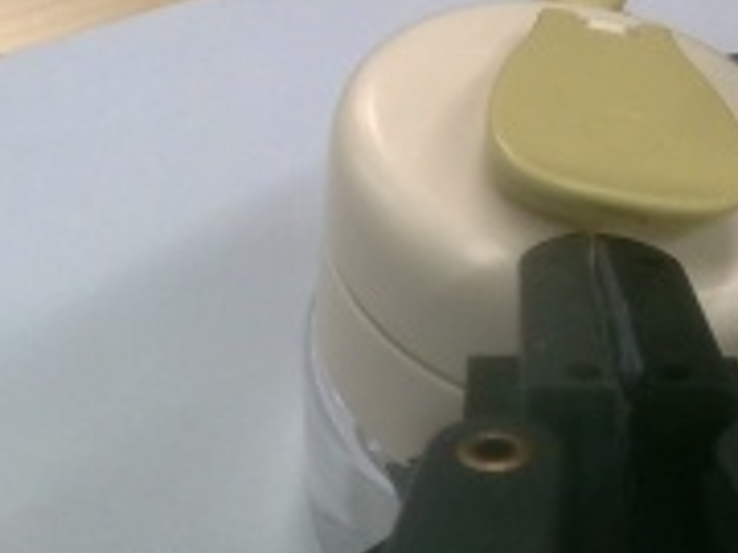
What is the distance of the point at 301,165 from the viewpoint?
0.296 metres

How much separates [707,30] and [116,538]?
31.8cm

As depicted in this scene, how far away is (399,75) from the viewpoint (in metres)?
0.121

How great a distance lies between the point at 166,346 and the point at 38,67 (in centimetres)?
13.3

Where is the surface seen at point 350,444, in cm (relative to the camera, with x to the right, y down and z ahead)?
(-0.2, 2.7, 14.6)

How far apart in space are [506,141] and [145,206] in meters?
0.200

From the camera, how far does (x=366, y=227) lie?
120 mm

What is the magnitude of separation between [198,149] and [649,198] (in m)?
0.225

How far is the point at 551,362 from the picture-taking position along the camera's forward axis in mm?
78

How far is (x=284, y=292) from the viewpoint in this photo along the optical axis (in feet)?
0.846

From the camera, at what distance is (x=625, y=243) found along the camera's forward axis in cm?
9.4

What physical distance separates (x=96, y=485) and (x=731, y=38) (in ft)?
1.034

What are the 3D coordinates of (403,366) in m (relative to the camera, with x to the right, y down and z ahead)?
(0.005, 0.011, 0.111)

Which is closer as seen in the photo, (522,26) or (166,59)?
(522,26)

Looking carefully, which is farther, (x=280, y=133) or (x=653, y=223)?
(x=280, y=133)

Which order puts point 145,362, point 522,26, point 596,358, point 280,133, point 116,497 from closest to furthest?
point 596,358 < point 522,26 < point 116,497 < point 145,362 < point 280,133

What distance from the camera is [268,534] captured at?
0.208 meters

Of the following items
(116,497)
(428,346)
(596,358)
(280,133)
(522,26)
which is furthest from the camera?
(280,133)

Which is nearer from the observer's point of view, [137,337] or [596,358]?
[596,358]

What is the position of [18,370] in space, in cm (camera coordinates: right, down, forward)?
(-8.5, 2.3, 23.6)

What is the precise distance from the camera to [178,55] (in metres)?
0.334

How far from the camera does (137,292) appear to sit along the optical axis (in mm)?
255
